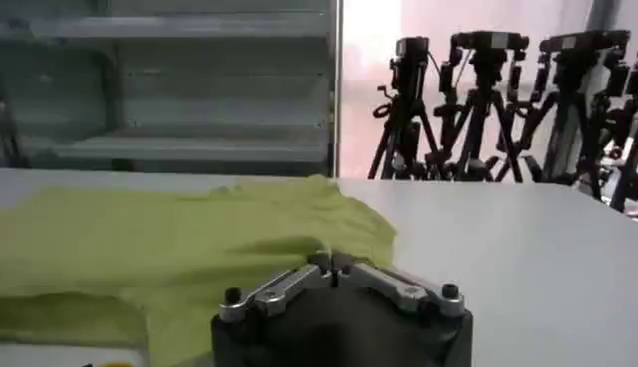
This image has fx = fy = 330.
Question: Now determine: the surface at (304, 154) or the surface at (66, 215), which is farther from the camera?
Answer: surface at (304, 154)

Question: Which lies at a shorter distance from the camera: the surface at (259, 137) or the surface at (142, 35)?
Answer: surface at (142, 35)

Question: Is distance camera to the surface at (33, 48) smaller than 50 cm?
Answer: no

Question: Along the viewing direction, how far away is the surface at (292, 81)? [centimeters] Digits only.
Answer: 129.5

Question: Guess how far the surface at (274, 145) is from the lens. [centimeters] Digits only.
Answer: 108.4

